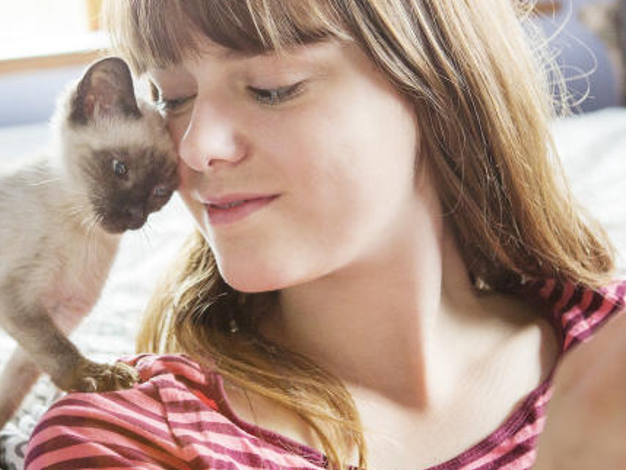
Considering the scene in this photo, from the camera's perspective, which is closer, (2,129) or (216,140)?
(216,140)

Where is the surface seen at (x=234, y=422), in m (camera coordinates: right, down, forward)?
(-0.05, 0.12, 0.70)

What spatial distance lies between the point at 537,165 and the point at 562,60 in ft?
8.94

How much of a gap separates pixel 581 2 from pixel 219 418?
3.11m

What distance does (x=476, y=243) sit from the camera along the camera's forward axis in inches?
35.5

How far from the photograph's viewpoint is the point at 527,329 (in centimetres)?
89

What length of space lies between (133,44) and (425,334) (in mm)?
314

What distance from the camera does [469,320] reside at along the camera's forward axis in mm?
892

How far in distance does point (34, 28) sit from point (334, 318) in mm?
2793

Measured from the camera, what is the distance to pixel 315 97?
2.32ft

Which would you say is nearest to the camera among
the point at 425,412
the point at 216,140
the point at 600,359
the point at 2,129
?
the point at 600,359

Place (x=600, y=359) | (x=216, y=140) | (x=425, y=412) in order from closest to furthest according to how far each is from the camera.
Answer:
(x=600, y=359) < (x=216, y=140) < (x=425, y=412)

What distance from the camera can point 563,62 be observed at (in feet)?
11.4

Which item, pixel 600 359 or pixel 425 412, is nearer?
pixel 600 359

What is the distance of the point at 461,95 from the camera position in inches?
31.1

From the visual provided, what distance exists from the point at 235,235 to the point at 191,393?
0.11 m

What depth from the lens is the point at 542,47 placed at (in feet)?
3.26

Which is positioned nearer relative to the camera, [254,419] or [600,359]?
[600,359]

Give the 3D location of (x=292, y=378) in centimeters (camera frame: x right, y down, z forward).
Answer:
(-1, 10, 75)

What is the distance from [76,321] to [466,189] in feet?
1.04

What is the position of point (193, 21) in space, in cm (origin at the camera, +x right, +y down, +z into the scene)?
(-8, -14, 71)

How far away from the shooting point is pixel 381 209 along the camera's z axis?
75 cm

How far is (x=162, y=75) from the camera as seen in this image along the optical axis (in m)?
0.75
